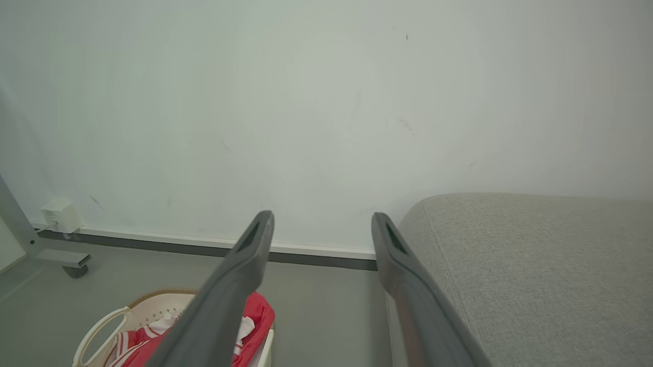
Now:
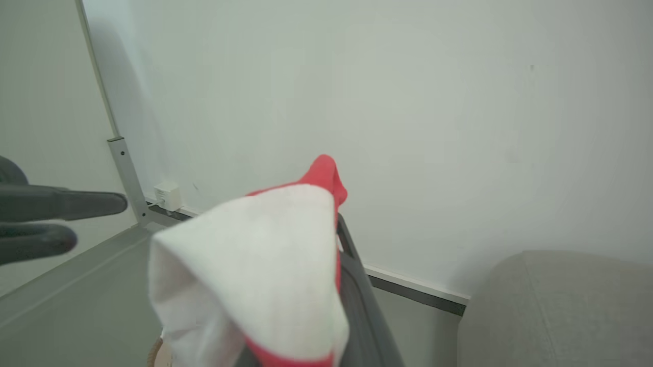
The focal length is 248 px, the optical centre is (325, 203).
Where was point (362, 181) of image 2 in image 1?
[277, 163]
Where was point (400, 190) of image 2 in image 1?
[313, 166]
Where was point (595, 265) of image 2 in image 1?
[470, 198]
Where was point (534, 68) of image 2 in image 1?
[404, 40]
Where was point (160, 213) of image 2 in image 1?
[55, 238]
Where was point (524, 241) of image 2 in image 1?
[423, 193]
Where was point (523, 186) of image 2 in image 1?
[413, 146]
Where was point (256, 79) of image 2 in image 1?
[143, 69]
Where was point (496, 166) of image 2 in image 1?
[388, 131]
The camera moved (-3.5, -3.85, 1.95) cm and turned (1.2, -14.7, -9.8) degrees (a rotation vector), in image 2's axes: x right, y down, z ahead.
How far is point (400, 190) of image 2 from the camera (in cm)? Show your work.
In image 1: (313, 166)
Lens distortion: small
Without the rotation = (313, 166) rotated by (-1.2, 14.7, 9.8) degrees = (383, 174)
Disparity in x = 383 - 400 = -17 px
Pixels from centre = 383 - 325 = 58 px
Depth = (focal length * move right - pixels from centre * move ahead) / disparity = (248 * (-3.5) - 58 * 1.95) / (-17) = (-868 - 113.1) / (-17) = -981.1 / (-17) = 57.7 cm
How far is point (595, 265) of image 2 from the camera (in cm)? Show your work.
In image 1: (470, 198)
Lens distortion: too large to triangulate
Depth ~ 32.6 cm
